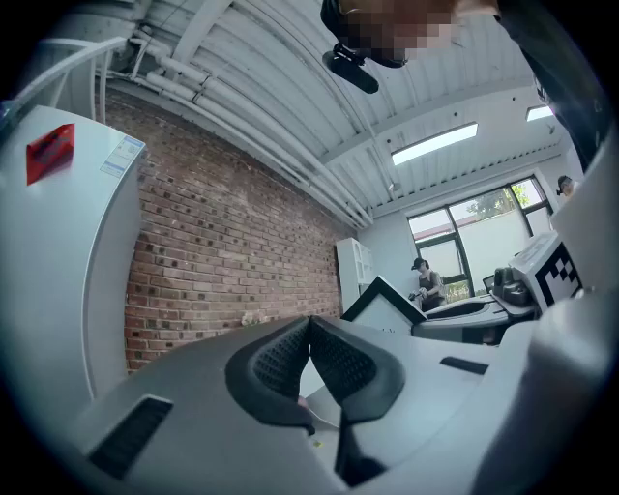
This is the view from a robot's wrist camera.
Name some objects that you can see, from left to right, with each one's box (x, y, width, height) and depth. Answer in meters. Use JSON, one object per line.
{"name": "white flower", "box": [242, 310, 26, 17], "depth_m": 0.892}
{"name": "white cabinet", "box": [337, 238, 37, 73], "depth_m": 1.987}

